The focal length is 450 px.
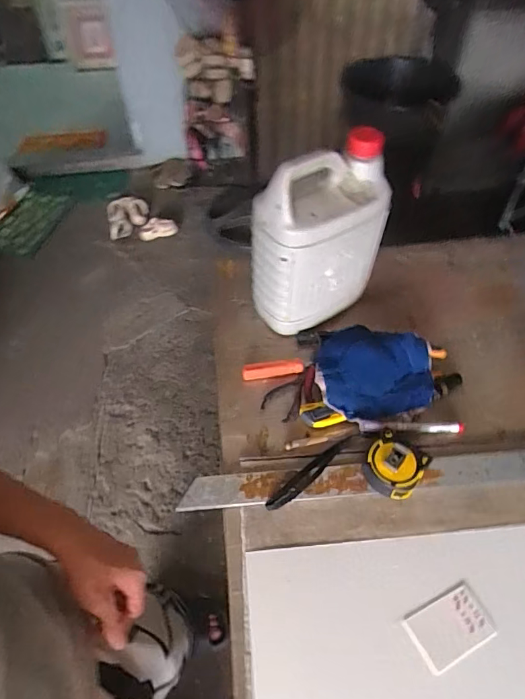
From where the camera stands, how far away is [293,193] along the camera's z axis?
56.6 cm

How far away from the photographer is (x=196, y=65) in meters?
2.028

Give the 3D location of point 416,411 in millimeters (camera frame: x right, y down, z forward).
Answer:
(203, 82, 597)

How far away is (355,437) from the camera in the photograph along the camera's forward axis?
585mm

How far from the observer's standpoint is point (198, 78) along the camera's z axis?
2.109 m

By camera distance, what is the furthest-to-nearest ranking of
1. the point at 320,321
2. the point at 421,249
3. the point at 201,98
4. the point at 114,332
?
1. the point at 201,98
2. the point at 114,332
3. the point at 421,249
4. the point at 320,321

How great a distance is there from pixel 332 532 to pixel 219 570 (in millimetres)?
860

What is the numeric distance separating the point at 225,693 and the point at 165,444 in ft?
2.273

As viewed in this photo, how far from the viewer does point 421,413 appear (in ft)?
1.958

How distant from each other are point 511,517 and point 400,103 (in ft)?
5.911

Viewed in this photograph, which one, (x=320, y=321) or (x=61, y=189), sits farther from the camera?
(x=61, y=189)

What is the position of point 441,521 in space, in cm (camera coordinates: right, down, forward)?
(20.7, 19.9, 52.3)

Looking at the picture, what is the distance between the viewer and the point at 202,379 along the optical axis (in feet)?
5.392

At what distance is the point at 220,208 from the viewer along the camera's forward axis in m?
2.319

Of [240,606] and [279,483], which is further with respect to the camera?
[279,483]

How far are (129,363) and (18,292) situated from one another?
886 mm

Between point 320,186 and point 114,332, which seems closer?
point 320,186

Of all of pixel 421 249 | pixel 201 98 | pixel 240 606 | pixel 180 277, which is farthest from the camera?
pixel 201 98

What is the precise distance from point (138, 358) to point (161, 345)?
0.336 feet

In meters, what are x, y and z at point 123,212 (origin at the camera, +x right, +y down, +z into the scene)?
(-0.703, -0.697, 2.288)

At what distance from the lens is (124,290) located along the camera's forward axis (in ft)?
6.617

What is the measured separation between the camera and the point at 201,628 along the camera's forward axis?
1.138m

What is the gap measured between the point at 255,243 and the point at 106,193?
2.167m
